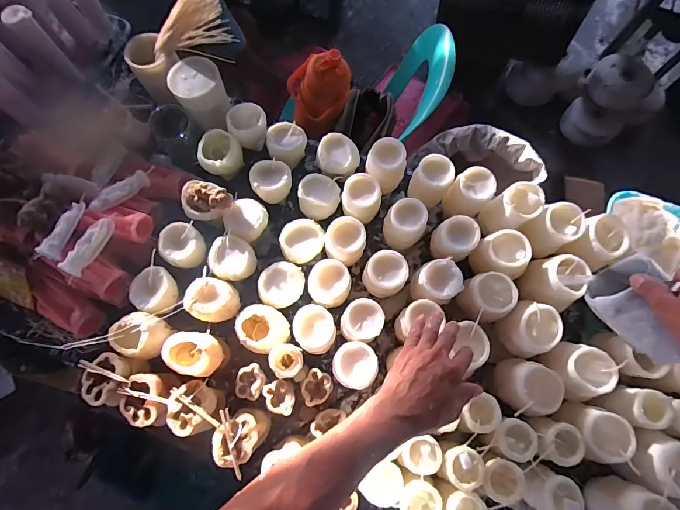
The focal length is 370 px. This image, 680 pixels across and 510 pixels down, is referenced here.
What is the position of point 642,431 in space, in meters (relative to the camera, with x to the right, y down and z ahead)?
(0.408, 0.238, 0.499)

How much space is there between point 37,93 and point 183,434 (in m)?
0.733

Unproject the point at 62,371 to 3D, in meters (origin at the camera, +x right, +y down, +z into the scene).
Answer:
(-0.755, 0.317, 1.007)

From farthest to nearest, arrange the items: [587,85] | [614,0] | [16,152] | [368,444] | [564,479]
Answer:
[614,0], [587,85], [16,152], [564,479], [368,444]

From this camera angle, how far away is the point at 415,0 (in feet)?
5.582

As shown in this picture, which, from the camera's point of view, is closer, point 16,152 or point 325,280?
point 325,280

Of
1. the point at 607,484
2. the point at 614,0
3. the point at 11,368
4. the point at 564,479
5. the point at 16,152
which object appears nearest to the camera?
the point at 564,479

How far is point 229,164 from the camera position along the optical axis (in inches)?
25.74

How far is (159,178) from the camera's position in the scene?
0.649m

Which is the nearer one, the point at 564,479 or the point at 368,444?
the point at 368,444

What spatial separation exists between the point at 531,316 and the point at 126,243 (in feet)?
2.079

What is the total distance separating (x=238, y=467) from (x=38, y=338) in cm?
40.0

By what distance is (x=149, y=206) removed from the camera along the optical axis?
0.651m

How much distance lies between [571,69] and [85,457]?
6.687 ft

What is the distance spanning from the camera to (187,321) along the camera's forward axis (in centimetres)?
60.2

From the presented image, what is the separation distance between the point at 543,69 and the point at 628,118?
14.81 inches

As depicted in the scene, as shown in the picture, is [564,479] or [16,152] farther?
[16,152]

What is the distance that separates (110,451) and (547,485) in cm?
107.0

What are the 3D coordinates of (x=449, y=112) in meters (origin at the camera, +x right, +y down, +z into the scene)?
(0.435, -0.567, 1.471)

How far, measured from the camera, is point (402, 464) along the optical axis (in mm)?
477

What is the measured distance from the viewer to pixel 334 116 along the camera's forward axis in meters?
0.913

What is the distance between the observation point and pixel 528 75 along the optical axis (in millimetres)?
1450

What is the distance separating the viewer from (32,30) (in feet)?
2.173
